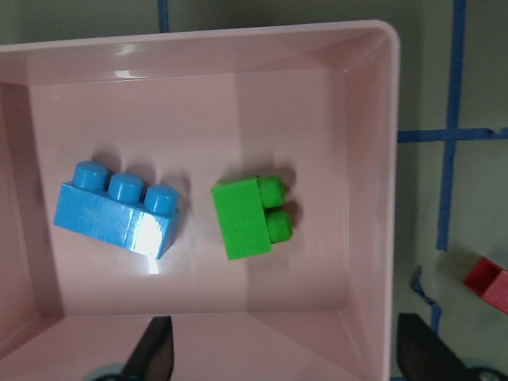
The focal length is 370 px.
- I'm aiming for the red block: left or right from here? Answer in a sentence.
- From the hand's current position, the red block is to the right.
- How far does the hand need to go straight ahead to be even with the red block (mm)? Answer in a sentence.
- Depth-wise, along the approach, the red block lies in front of the fingers by 157mm.
